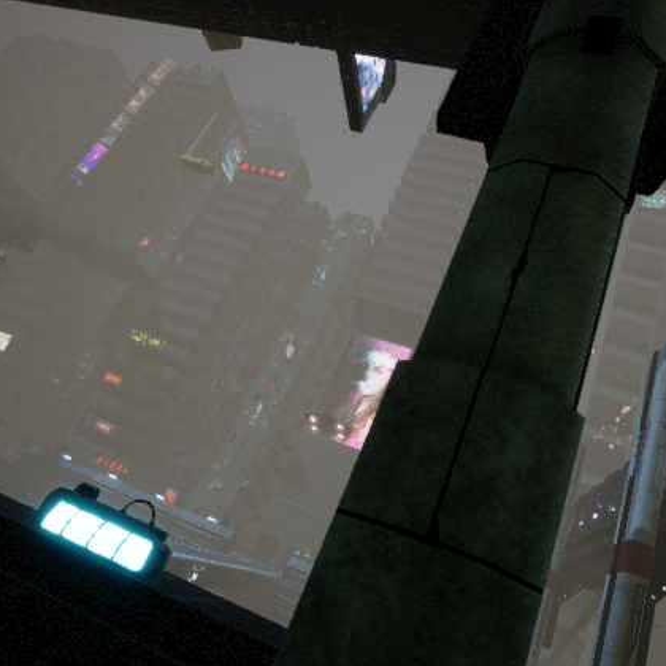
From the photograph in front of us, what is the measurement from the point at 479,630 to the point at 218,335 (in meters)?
69.7

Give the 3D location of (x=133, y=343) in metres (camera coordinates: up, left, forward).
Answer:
(-1.59, 25.86, 69.25)

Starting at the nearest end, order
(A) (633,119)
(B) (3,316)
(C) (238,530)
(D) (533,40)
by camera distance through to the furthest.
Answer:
(A) (633,119), (D) (533,40), (C) (238,530), (B) (3,316)

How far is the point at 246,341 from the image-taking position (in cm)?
7014

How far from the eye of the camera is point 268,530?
55.7 m

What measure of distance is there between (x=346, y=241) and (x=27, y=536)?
7259 cm

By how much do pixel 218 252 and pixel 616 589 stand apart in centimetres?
6700

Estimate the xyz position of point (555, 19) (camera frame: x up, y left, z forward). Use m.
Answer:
(1.72, -1.24, 2.82)

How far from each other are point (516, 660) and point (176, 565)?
32041 millimetres

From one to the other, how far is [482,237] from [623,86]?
115cm

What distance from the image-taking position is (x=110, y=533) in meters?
4.60

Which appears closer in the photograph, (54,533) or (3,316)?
(54,533)

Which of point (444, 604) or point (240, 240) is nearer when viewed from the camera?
point (444, 604)

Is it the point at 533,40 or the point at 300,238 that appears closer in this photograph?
the point at 533,40

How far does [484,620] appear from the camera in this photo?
1.47 meters

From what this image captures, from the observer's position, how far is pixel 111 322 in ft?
242

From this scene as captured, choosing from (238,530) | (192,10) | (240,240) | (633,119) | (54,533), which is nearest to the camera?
(633,119)

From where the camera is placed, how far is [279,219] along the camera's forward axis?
77.0 metres

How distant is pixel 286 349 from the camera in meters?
65.2

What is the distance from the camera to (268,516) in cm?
5647

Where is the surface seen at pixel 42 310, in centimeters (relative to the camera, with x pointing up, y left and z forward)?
(308, 4257, 7933)

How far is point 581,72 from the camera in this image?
258 centimetres

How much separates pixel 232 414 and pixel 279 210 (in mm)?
31465
